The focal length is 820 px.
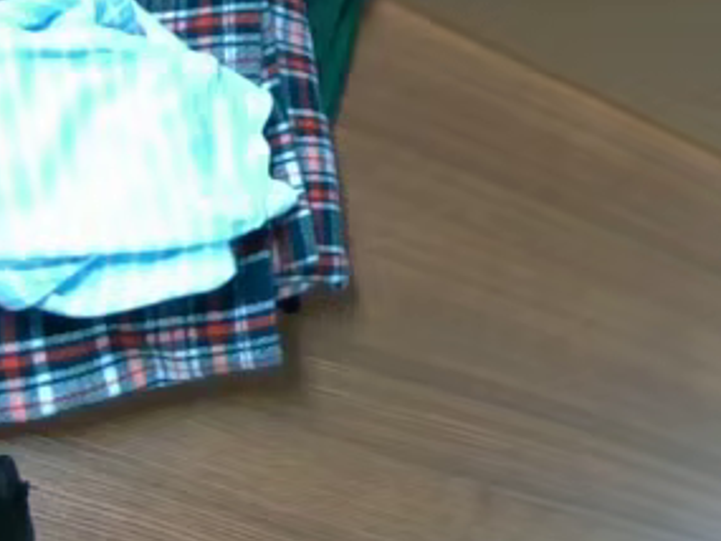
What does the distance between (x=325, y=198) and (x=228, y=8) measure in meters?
0.104

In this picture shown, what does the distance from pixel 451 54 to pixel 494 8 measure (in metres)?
0.042

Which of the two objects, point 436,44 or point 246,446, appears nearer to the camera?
point 246,446

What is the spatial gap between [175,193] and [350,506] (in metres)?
0.197

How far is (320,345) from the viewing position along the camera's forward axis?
0.458m

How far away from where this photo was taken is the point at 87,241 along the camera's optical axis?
0.323 metres

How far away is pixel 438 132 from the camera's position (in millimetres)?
516

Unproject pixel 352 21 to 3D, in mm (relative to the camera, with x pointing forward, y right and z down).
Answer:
(502, -4, -155)

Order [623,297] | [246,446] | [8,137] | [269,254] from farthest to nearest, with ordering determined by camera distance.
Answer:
[623,297]
[246,446]
[269,254]
[8,137]

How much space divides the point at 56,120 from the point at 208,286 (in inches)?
3.45

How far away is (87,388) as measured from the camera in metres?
0.370

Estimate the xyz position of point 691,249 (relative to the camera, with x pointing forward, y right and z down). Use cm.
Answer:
(54.6, 22.8, -1.5)

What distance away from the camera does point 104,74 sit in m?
0.331

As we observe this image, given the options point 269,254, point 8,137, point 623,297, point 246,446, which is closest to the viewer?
point 8,137

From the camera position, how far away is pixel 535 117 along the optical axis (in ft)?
1.771

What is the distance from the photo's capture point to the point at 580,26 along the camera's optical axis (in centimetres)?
50.2

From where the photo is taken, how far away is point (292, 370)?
1.476 ft

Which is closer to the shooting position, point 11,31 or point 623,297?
point 11,31

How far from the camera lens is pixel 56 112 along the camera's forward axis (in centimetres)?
32.3

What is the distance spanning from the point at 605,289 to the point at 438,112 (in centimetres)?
15.6

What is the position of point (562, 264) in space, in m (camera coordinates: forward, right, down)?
(0.515, 0.129, -0.004)

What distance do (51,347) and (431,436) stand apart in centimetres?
20.4

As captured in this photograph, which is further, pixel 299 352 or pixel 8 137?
pixel 299 352
